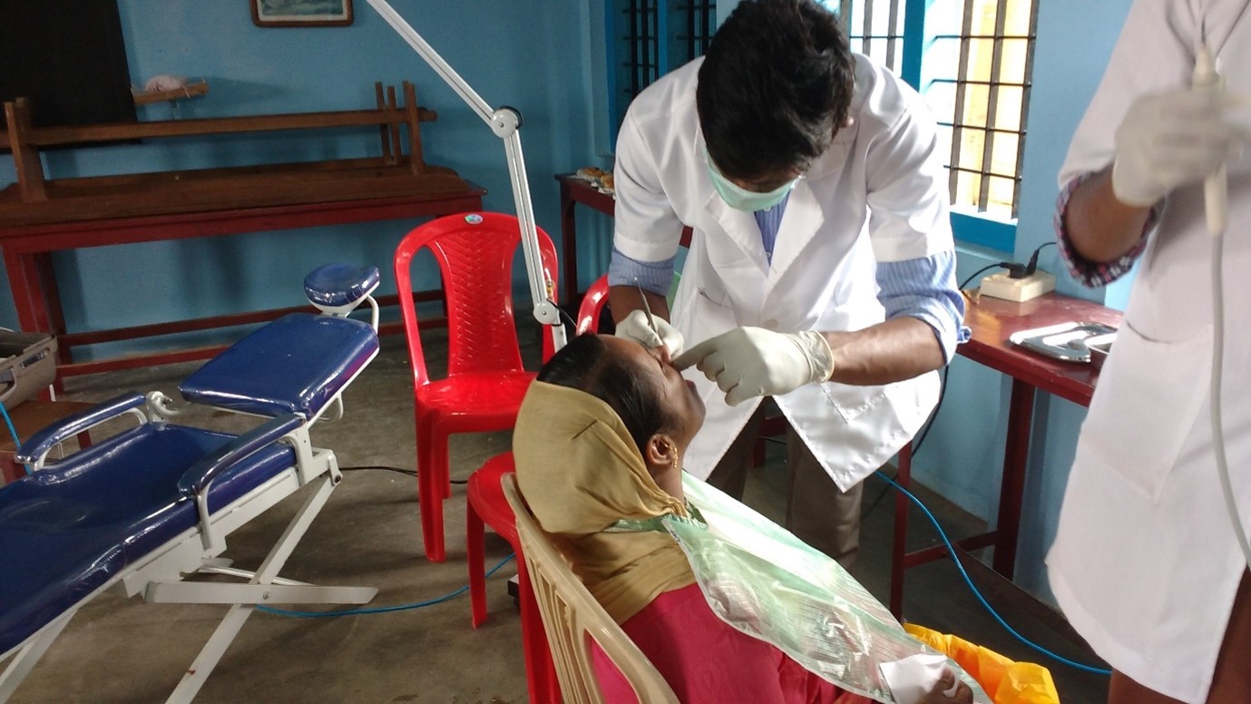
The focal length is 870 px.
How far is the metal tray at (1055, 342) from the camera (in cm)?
169.1
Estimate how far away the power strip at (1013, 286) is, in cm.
198.9
